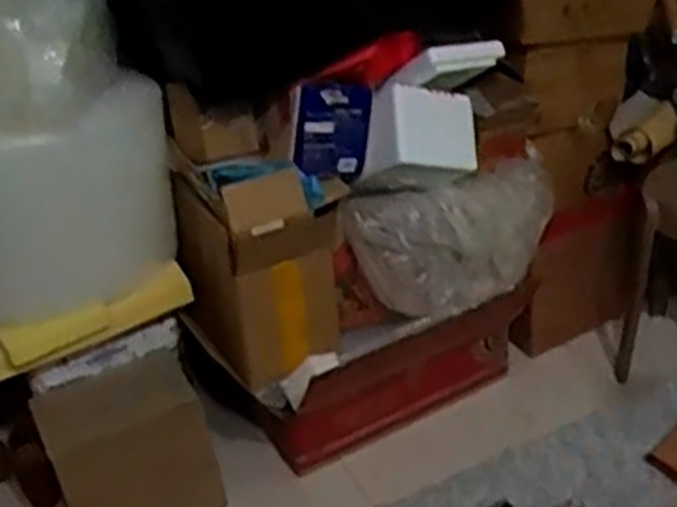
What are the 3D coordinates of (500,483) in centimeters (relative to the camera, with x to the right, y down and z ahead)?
(15.7, 22.3, 95.1)

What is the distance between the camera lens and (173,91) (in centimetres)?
178.8

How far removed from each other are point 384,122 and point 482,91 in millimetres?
235

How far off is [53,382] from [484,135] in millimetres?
966

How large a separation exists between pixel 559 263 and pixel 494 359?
10.35 inches

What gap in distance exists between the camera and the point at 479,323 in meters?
2.058

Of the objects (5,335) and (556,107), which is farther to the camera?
(556,107)

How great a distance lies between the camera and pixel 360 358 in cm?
190.4

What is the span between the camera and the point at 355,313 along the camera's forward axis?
207.0 cm

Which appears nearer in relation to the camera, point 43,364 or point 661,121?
point 43,364

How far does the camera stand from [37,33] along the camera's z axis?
5.252ft

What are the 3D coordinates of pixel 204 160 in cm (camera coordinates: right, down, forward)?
(-24.0, -16.7, 179.9)

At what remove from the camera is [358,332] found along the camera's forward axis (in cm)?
207.4

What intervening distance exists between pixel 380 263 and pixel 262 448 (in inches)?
17.94

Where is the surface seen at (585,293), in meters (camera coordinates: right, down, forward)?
(0.568, 0.092, 2.252)

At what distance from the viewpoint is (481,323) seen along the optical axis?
206.9 cm

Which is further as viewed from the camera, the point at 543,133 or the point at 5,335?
the point at 543,133

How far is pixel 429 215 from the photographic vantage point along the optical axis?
1896 mm

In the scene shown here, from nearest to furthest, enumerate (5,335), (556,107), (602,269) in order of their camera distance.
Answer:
1. (5,335)
2. (556,107)
3. (602,269)

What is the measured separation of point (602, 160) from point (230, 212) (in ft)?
2.886

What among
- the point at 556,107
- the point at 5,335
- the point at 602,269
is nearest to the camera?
the point at 5,335

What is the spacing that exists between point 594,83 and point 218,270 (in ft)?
2.810

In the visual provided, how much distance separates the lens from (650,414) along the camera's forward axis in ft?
3.326
